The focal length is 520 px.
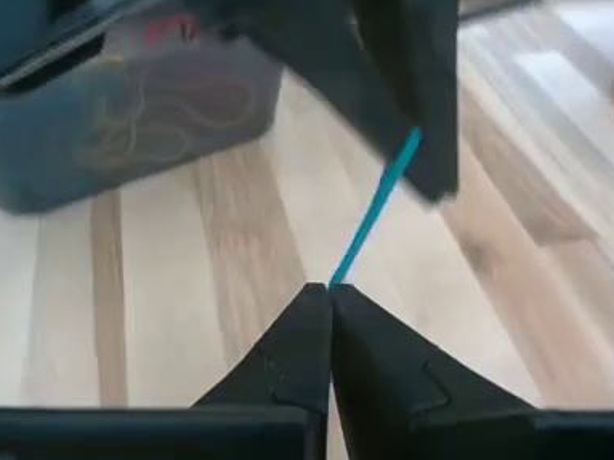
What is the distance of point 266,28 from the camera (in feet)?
0.365

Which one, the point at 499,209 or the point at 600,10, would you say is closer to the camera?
the point at 499,209

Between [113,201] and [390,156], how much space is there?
0.203m

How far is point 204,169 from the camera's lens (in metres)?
0.312

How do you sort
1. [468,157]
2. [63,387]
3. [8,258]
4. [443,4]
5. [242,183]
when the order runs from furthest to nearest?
1. [468,157]
2. [242,183]
3. [8,258]
4. [63,387]
5. [443,4]

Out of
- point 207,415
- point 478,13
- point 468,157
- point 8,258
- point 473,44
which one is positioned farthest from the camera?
point 478,13

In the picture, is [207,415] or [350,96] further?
[350,96]

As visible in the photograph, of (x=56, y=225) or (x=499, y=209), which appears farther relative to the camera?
(x=499, y=209)

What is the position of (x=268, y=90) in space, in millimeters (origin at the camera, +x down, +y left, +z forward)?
(-82, 23, 303)

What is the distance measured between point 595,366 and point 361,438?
0.211 m

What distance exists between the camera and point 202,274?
26.3 centimetres

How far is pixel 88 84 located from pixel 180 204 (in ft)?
0.281

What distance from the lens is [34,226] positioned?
0.896 feet

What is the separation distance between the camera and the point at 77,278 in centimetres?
25.5

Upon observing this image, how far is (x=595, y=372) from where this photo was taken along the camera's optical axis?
0.247 metres

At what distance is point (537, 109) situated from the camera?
0.380 metres

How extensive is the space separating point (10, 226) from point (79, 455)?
277 millimetres

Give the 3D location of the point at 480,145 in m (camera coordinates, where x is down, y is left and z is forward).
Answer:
(-0.056, -0.114, 0.348)

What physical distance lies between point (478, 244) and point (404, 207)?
4.5 cm

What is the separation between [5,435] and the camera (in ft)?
0.115

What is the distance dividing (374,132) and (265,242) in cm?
15.7

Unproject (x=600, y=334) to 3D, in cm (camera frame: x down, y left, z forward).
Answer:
(5.0, -14.2, 26.1)

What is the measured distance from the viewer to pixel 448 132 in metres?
0.135
